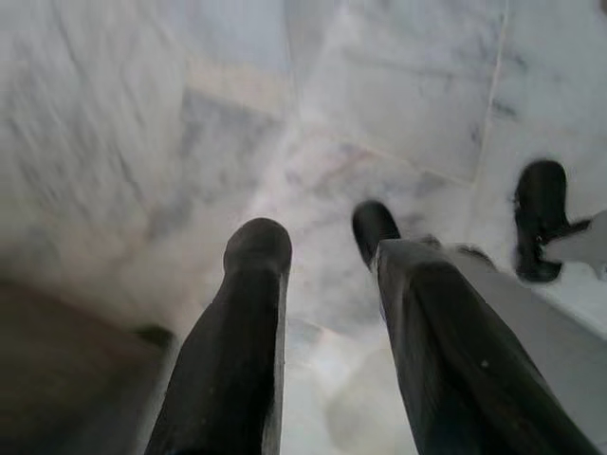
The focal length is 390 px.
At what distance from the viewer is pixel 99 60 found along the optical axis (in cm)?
64.0

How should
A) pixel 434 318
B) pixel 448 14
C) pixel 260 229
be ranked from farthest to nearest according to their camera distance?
pixel 448 14
pixel 260 229
pixel 434 318

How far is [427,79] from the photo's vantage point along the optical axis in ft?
1.912

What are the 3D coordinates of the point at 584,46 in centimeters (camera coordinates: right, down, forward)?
(40.5, -26.3, 55.5)

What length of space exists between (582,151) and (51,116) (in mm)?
872

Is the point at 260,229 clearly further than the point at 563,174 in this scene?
No

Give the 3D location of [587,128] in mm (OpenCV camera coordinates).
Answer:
(421, -149, 571)

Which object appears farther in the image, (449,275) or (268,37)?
(268,37)

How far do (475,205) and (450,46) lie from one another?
244 millimetres

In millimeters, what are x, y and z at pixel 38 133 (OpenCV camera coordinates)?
(-474, -166, 672)

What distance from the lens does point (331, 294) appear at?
649mm

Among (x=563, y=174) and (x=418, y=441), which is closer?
(x=418, y=441)

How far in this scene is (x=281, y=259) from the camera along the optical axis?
0.089 m

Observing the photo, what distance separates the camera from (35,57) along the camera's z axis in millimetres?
653

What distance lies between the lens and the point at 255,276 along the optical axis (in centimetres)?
7.3

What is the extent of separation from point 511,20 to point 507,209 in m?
0.279

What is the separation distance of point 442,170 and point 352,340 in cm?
32.0

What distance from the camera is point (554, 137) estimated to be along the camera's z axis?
57.7 centimetres

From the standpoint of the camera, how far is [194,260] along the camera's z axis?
2.203ft

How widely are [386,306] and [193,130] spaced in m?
0.605

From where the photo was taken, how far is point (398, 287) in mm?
82

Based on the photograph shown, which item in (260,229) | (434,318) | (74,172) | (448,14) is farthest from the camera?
(74,172)

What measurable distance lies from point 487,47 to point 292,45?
294 millimetres
